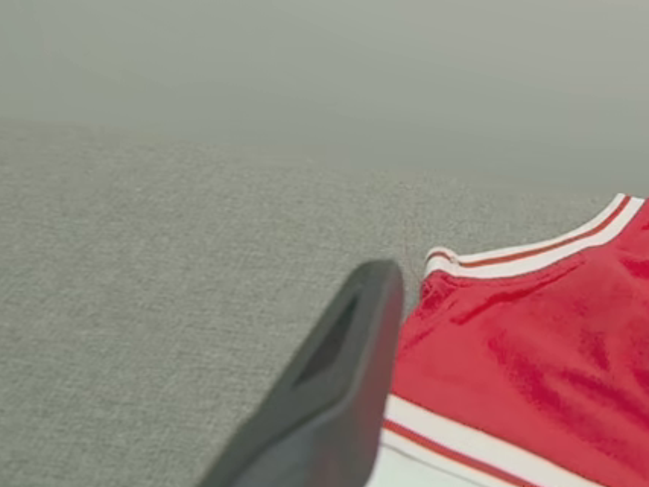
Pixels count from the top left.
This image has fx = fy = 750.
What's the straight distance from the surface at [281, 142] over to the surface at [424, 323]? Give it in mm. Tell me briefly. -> Roughly 516 mm.
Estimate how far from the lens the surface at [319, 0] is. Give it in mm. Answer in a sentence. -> That's 694 mm.
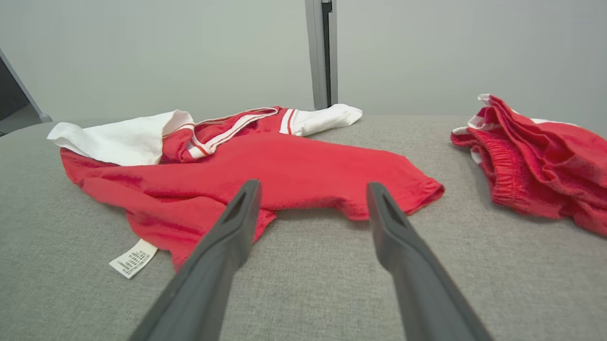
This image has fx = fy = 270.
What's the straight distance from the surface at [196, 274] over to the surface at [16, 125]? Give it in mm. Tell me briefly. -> Roughly 2309 mm.
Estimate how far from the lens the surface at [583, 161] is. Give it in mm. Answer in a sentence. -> That's 167 mm.
